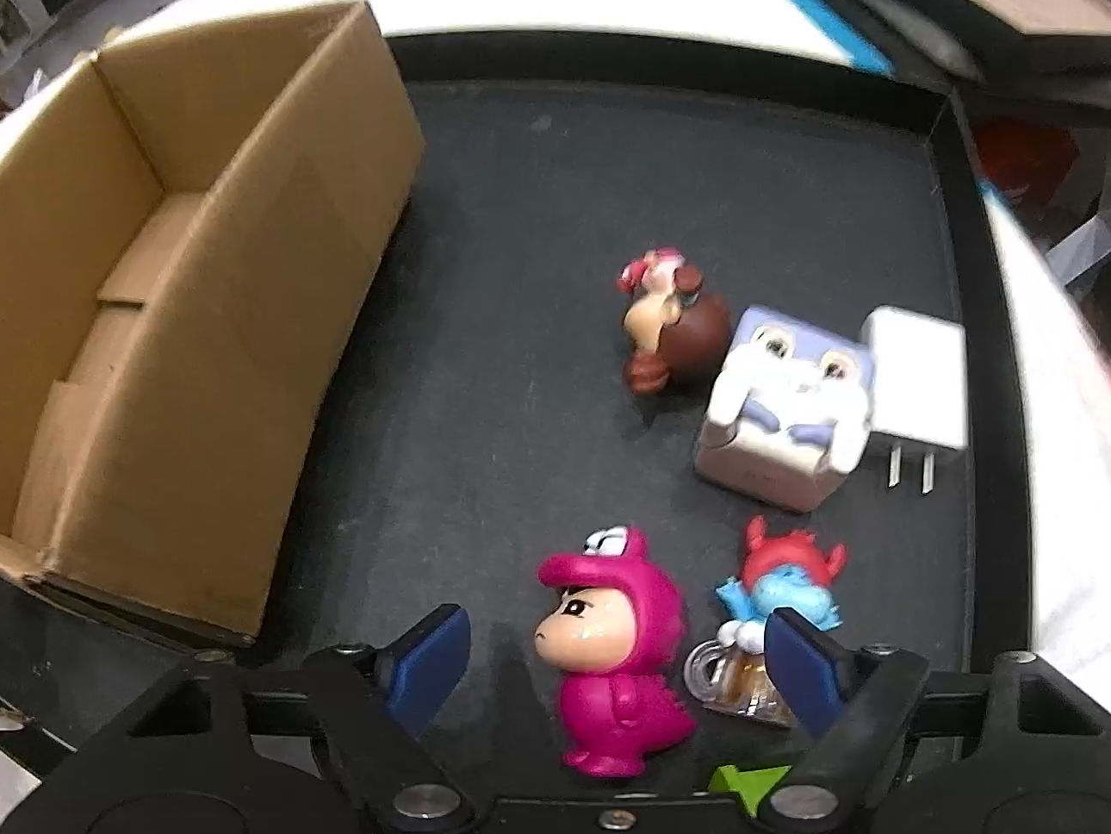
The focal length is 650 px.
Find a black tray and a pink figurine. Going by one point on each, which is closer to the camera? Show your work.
Black tray: pixel (481, 432), depth ~ 20.7 cm
Pink figurine: pixel (615, 630), depth ~ 15.5 cm
Compare the depths: 15.5 < 20.7
Closer: pink figurine
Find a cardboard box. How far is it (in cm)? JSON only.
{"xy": [170, 194], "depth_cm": 23.7}
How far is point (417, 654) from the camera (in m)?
0.105
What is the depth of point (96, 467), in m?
0.098
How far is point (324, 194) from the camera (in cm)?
16.5
